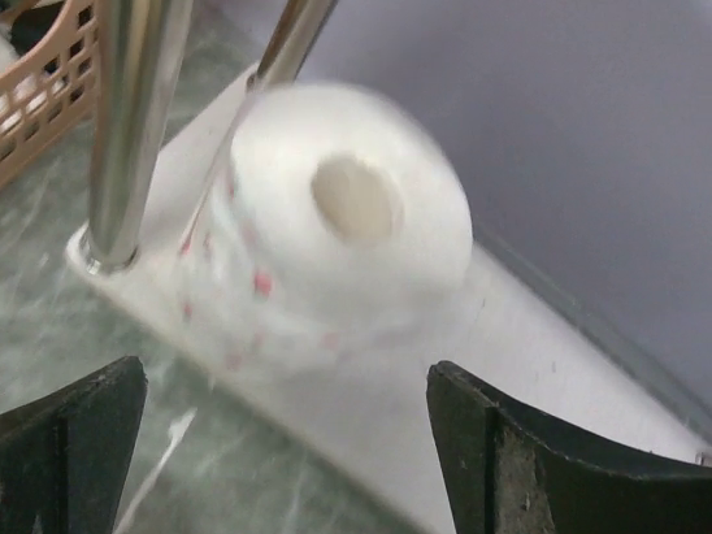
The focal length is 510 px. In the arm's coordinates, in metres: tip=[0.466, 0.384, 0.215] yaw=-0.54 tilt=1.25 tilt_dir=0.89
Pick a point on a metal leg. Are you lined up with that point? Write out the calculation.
Metal leg: at (144, 33)
Where the gripper would land, going straight down: (184, 431)
Error right in the image: about -0.053 m
Error up in the image: about 0.085 m
Image right, in the arm's axes = (cos(yaw), sin(yaw)) = (cos(-0.54), sin(-0.54)) = (0.858, -0.514)
Image up, in the arm's axes = (-sin(yaw), cos(yaw)) = (0.514, 0.858)
Move = error right * image right + error up * image up = -0.053 * (0.858, -0.514) + 0.085 * (0.514, 0.858) = (-0.002, 0.100) m
New position = tip + move = (0.466, 0.384) + (-0.002, 0.100) = (0.464, 0.484) m
Distance to move = sqrt((-0.002)^2 + 0.100^2) = 0.100 m
Lined up (within 0.02 m)? 0.100 >= 0.02, so no
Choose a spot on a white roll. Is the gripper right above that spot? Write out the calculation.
White roll: at (331, 228)
Where the gripper would land, going straight down: (184, 431)
Error right in the image: about 0.022 m
Error up in the image: about 0.060 m
Image right, in the arm's axes = (cos(yaw), sin(yaw)) = (cos(-0.54), sin(-0.54)) = (0.858, -0.514)
Image up, in the arm's axes = (-sin(yaw), cos(yaw)) = (0.514, 0.858)
Move = error right * image right + error up * image up = 0.022 * (0.858, -0.514) + 0.060 * (0.514, 0.858) = (0.050, 0.040) m
New position = tip + move = (0.466, 0.384) + (0.050, 0.040) = (0.516, 0.424) m
Distance to move = sqrt(0.050^2 + 0.040^2) = 0.064 m
Lined up (within 0.02 m)? 0.064 >= 0.02, so no
